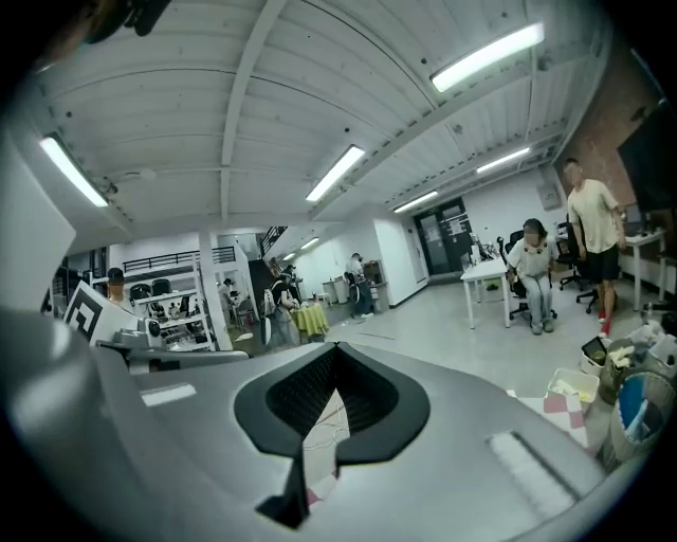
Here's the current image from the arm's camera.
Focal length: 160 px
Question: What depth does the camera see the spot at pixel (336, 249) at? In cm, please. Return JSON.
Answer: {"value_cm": 511.7}

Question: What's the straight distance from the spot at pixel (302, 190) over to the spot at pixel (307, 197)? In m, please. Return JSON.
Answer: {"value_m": 0.614}

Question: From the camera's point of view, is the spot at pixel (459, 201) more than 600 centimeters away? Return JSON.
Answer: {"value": false}

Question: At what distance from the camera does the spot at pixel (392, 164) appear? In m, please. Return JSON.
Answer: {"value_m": 2.564}

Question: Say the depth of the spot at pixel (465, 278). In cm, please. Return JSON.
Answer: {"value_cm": 178.1}

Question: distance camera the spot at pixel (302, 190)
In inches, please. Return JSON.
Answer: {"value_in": 109.2}

